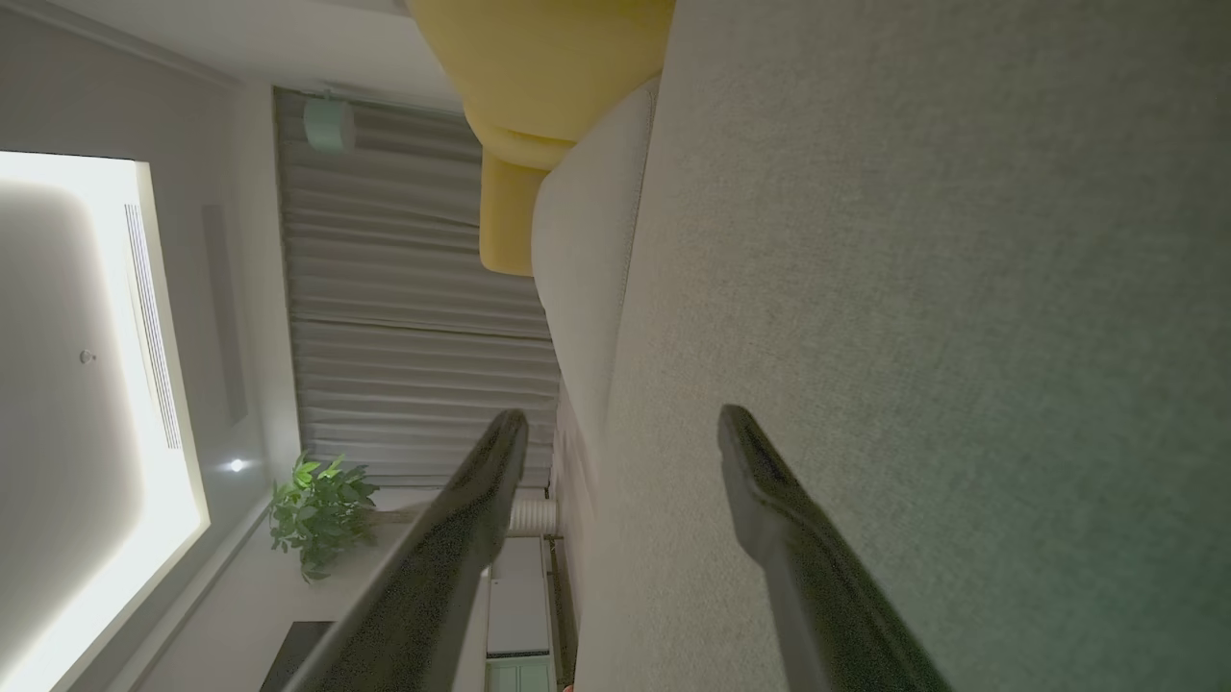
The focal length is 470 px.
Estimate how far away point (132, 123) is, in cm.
226.7
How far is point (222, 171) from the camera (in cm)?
306.6
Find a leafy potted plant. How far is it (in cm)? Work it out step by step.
Position in the image: (316, 509)
Endpoints: (284, 551), (364, 469)
Size in the image = √((364 − 284)² + (551 − 469)²) = 115 px
Real size ≈ 77.9 cm
Distance = focal length × real size / size in the image = 470 × 77.9 / 115 = 318.4 cm
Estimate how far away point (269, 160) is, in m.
3.12
